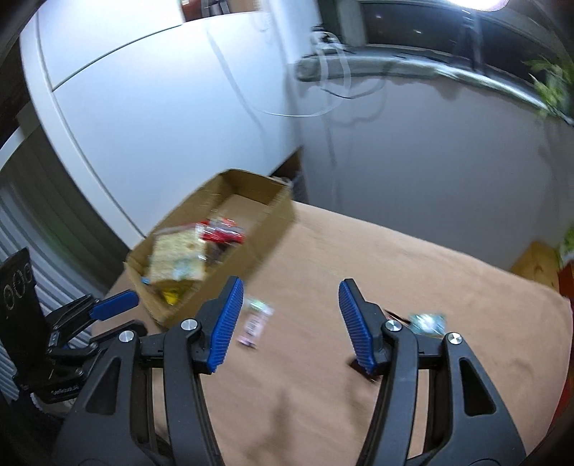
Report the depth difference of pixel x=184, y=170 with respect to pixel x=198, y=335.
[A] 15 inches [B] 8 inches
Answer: A
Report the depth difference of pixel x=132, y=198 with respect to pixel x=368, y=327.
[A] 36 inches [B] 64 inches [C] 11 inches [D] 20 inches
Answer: C
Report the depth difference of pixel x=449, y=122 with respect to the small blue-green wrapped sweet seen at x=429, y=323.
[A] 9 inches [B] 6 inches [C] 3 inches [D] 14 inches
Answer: A
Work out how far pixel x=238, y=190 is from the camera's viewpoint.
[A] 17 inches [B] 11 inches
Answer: A
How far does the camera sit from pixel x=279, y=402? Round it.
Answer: 7 inches
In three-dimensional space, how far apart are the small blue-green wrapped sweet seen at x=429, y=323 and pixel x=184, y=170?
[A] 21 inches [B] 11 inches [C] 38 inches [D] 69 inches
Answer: A
